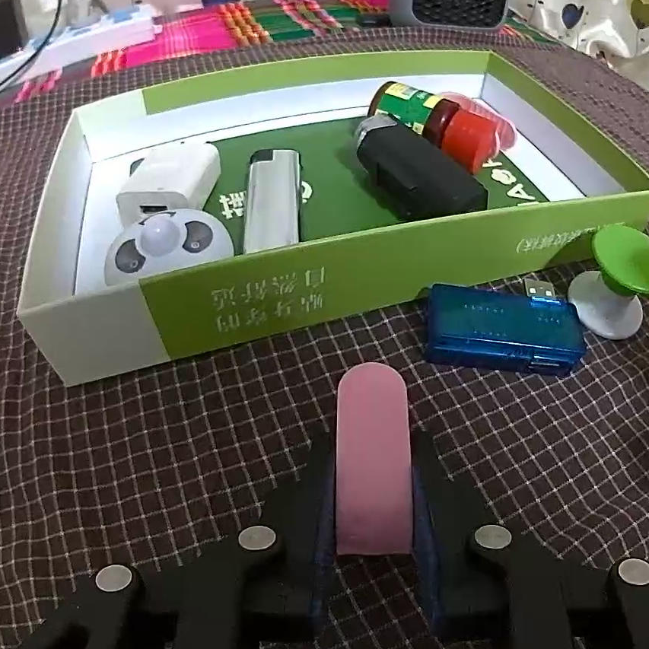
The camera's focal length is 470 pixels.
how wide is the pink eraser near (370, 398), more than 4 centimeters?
no
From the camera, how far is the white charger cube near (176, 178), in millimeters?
Around 164 millimeters.
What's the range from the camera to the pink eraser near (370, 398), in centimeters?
The pink eraser near (370, 398) sits about 11.5 centimeters away.
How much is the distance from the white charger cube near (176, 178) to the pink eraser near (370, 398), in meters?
It comes to 0.116 meters.
